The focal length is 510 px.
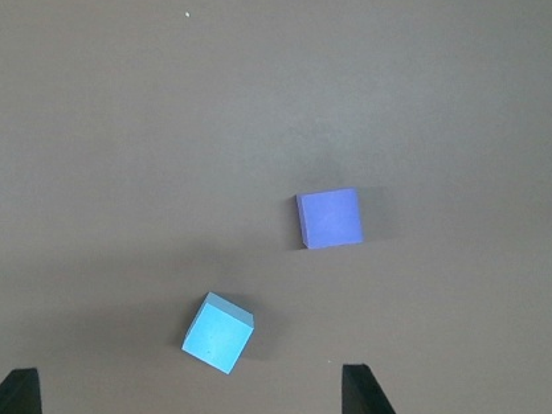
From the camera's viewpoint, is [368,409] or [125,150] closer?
[368,409]

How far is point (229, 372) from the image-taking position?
0.569 m

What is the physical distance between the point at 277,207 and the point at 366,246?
0.383ft

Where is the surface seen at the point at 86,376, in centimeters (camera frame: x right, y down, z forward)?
(-23.3, 20.9, 61.6)

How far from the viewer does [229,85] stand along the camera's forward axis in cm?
60.9

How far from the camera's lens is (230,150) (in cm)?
61.4

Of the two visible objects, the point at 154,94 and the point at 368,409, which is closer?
the point at 368,409

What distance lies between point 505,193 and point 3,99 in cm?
61.7

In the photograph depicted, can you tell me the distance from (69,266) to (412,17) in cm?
51.1

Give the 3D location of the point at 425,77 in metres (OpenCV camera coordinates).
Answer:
(0.177, -0.155, 0.625)

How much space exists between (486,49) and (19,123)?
0.570 m

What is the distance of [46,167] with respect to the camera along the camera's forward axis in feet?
1.965

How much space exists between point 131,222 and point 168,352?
16.5 centimetres

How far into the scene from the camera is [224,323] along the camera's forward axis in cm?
56.4

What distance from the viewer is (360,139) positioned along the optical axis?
0.624 meters

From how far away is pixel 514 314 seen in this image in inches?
25.43

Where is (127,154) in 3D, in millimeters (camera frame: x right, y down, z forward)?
(-180, -64, 605)

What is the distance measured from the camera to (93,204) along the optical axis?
605 mm

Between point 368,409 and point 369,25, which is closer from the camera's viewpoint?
point 368,409

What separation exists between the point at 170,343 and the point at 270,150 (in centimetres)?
26.5

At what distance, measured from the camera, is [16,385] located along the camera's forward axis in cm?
13.1
